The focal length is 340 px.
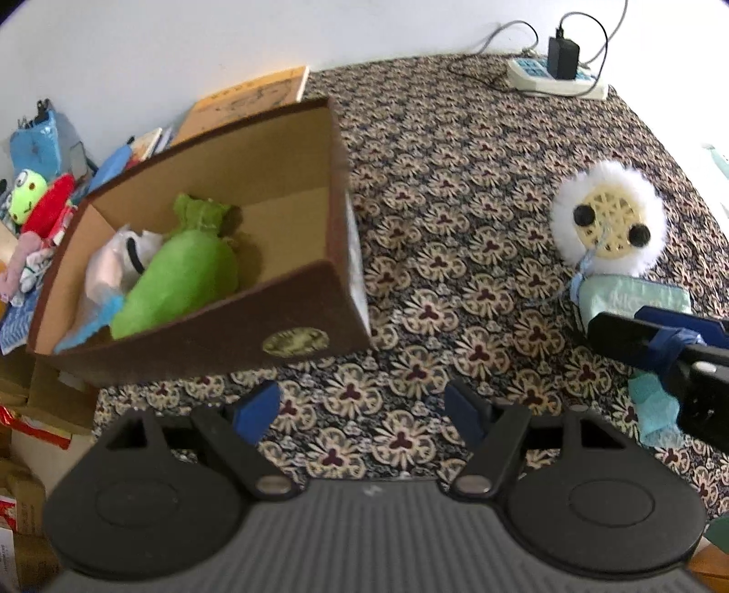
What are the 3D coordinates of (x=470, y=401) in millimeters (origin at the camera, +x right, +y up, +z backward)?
(32, -33, -108)

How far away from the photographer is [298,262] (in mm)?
313

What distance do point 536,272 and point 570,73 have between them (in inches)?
14.71

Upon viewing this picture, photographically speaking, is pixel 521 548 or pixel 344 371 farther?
pixel 344 371

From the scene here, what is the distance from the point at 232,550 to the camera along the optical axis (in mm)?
40

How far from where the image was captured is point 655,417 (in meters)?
0.173

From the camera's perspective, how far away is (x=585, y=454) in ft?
0.204

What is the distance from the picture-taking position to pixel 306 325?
0.204m

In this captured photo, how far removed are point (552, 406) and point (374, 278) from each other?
18.0 cm

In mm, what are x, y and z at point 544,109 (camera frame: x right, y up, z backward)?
(250, 287, -401)

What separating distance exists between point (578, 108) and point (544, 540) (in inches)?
22.49

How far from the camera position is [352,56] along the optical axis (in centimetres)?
54.3

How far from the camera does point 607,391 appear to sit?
21.3 cm

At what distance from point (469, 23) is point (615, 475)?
2.381 ft

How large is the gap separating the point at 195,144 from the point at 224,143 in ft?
0.110

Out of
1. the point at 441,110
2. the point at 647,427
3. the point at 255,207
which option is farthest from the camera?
the point at 441,110

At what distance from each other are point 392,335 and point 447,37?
60.8 centimetres

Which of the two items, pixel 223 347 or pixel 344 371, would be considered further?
pixel 344 371

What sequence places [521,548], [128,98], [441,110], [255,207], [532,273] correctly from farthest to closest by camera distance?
[128,98] → [441,110] → [255,207] → [532,273] → [521,548]

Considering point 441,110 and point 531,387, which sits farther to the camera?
point 441,110

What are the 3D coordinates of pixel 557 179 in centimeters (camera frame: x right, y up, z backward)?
(20.2, 13.6, -32.2)

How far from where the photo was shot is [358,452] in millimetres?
225

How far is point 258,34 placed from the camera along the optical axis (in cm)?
47.5
